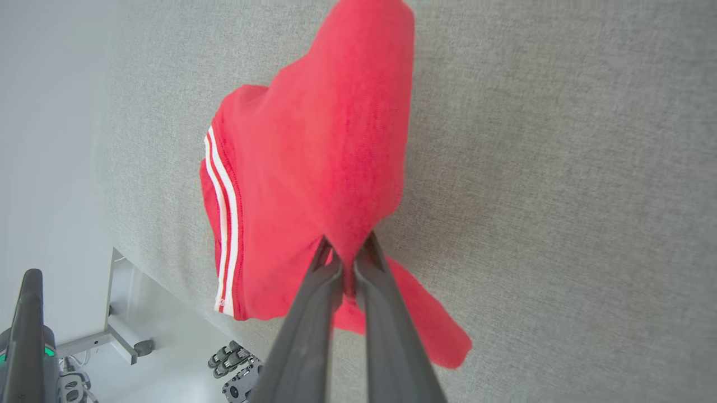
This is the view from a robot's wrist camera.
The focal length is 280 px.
Query: i need the depth for point 164,328
[A] 86.4 centimetres
[B] 41.7 centimetres
[C] 369.9 centimetres
[D] 178.7 centimetres
Result: A
Query: What distance is point 660,94 from the camera at?
[A] 21.6 centimetres
[B] 11.2 centimetres
Result: B
Query: Tell me the distance between the camera and point 636,232.
[A] 17.7 centimetres
[B] 11.7 centimetres
Result: B
Query: Hey, which is nearer the camera, point 424,147 or point 177,224?
[A] point 424,147
[B] point 177,224
Result: A
Query: how far away is point 660,94 from point 424,147
[A] 4.9 centimetres
[B] 10.4 centimetres
Result: B
Query: How far is point 562,246 from where the picture was taken?
[A] 13.0 centimetres
[B] 3.0 centimetres
[C] 1.4 centimetres
[D] 6.2 centimetres
Result: A
Query: What's the distance to point 628,125 from the camera position?
[A] 11.7 centimetres
[B] 25.0 centimetres
[C] 5.5 centimetres
Result: A
Query: What's the 3D distance point 628,125 to point 164,328?
[A] 73.7 centimetres
[B] 113.6 centimetres
[C] 174.9 centimetres
[D] 47.9 centimetres
Result: B
